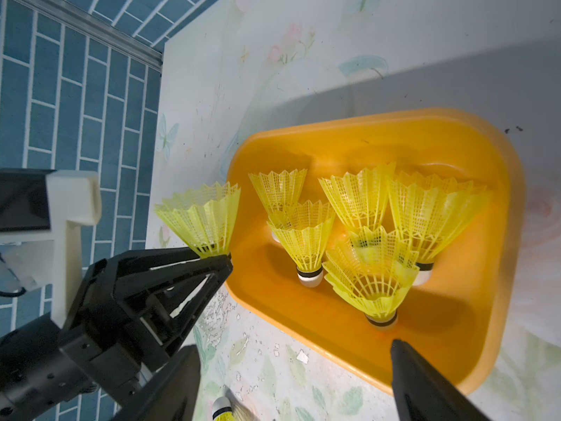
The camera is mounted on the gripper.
**Question:** From this vantage point, how far off is point (x=119, y=56)?
**Answer:** 61.8 cm

**Question:** Point (x=254, y=26) vs point (x=395, y=105): how much deeper into the scene is the first?
**Answer:** 15.6 cm

**Question:** Which one's nearer, point (x=203, y=256) or point (x=403, y=82)?
**Answer:** point (x=203, y=256)

**Question:** Compute the depth of point (x=12, y=403) in camera coordinates.
**Answer:** 13.8 cm

**Question:** What distance separates point (x=366, y=148) from the camera?
**Answer:** 20.8 cm

